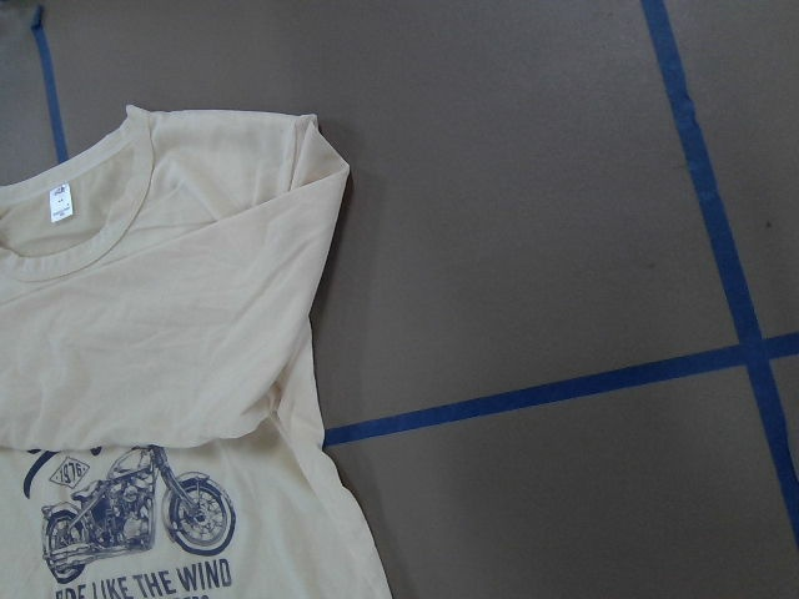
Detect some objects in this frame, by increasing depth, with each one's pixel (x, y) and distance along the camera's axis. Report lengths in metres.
blue tape: [729, 357]; 0.279 m
blue tape: [718, 227]; 0.282 m
cream t-shirt: [161, 428]; 0.374 m
blue tape: [36, 24]; 0.435 m

